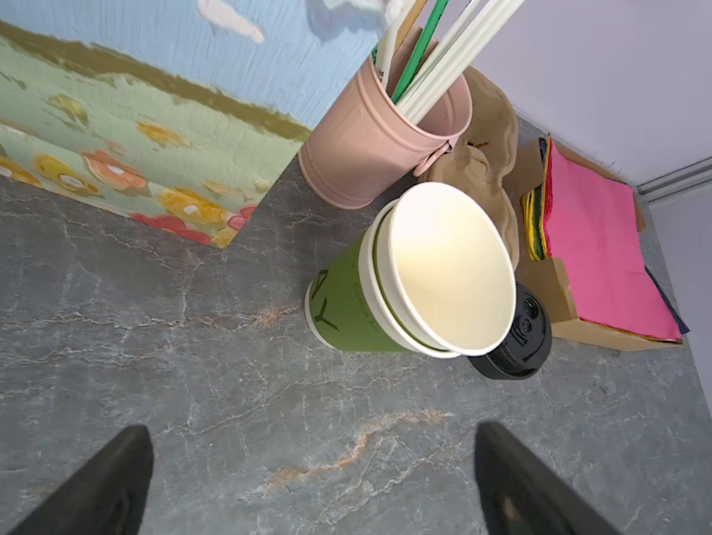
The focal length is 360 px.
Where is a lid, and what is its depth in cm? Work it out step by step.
Position in the image: (519, 356)
Opposite edges: (493, 378), (542, 305)
Apparent size = sqrt((542 - 493)**2 + (378 - 305)**2) = 88 px
Physical size ~ 8.3 cm
Depth = focal length * physical size / apparent size = 360 * 8.3 / 88 = 34.0 cm
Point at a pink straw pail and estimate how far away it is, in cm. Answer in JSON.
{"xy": [365, 146], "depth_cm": 26.6}
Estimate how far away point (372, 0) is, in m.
0.101
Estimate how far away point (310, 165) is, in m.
0.316
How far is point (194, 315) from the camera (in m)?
0.250
